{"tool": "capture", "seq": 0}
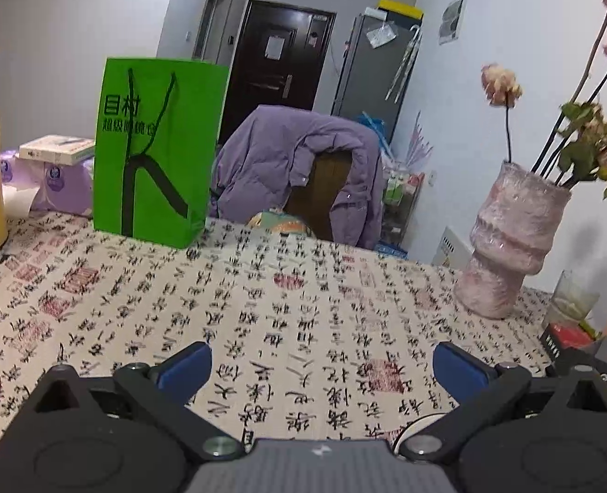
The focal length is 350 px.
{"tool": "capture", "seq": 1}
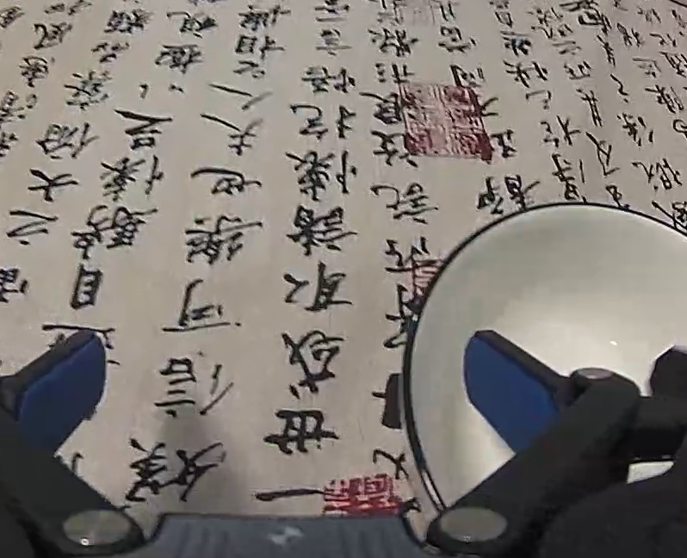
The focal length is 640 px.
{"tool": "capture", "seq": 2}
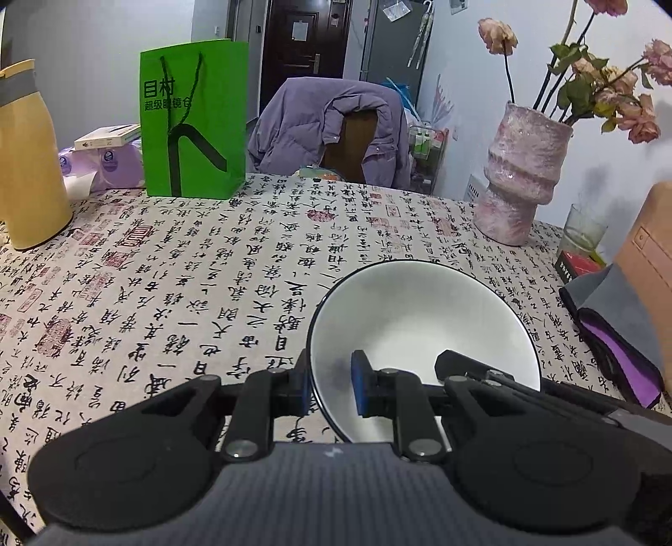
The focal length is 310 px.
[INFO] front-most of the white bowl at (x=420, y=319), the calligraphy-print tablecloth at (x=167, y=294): The white bowl.
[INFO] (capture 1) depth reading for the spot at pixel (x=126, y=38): 295 mm.
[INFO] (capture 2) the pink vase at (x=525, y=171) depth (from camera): 418 mm.
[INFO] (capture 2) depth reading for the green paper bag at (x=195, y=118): 426 mm.
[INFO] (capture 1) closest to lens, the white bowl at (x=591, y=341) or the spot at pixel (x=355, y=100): The white bowl at (x=591, y=341).
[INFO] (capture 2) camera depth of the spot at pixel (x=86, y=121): 2155 mm.
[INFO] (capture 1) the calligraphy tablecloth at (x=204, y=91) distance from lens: 278 mm.
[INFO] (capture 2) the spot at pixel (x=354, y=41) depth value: 3600 mm.
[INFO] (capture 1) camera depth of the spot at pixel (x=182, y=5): 316 mm.
